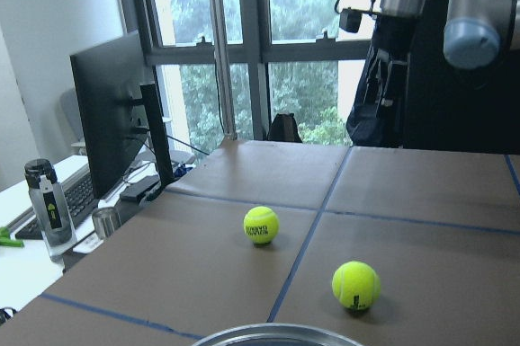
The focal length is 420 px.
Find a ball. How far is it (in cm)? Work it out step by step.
Location: (355, 283)
Opposite edges: (338, 268), (373, 302)
Apparent size = √((373 − 338)² + (302 − 268)²) = 49 px
Physical size ≈ 6.6 cm
Distance = focal length × physical size / apparent size = 420 × 6.6 / 49 = 56.6 cm
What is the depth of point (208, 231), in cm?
85.1
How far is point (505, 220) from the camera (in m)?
0.806
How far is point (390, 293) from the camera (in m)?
0.644
